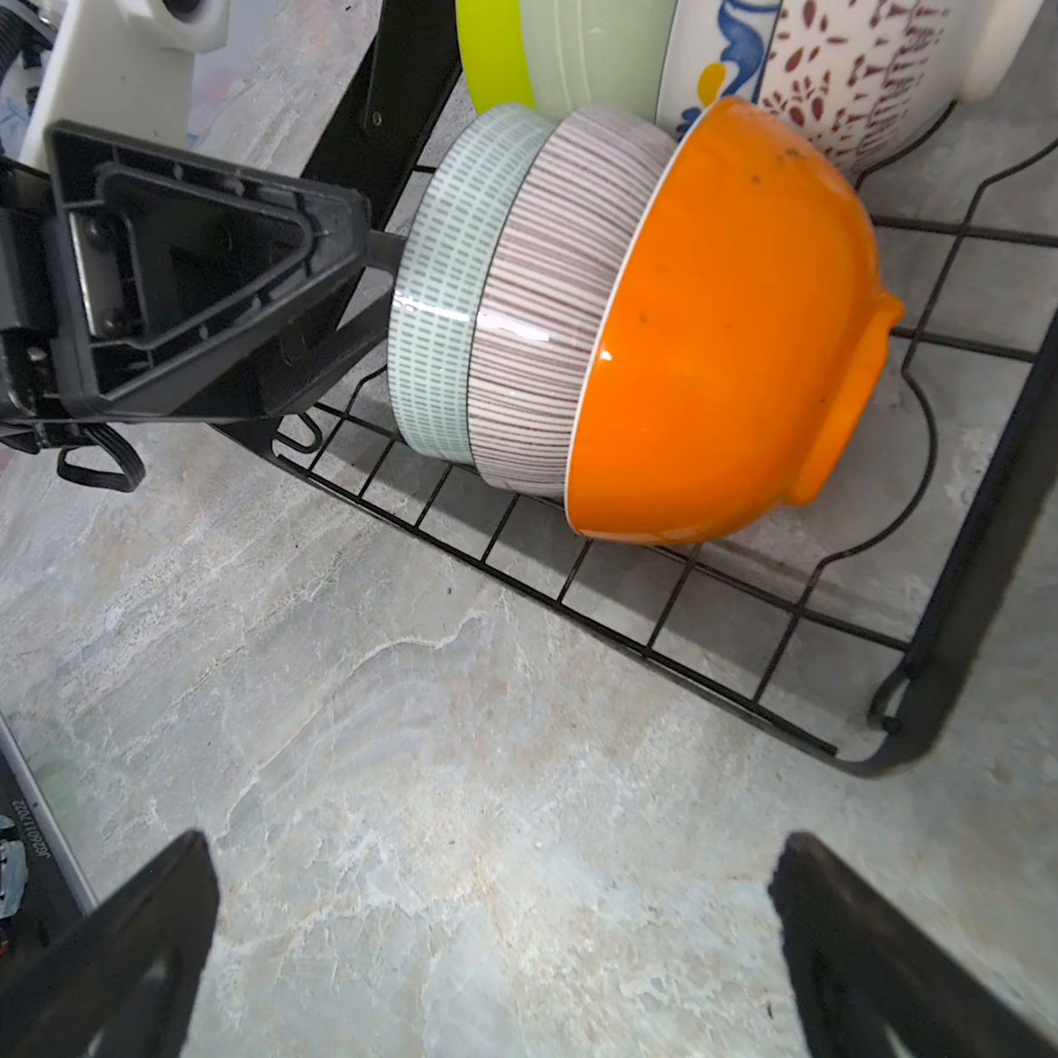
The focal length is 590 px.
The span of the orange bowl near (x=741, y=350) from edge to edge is 2.6 inches.
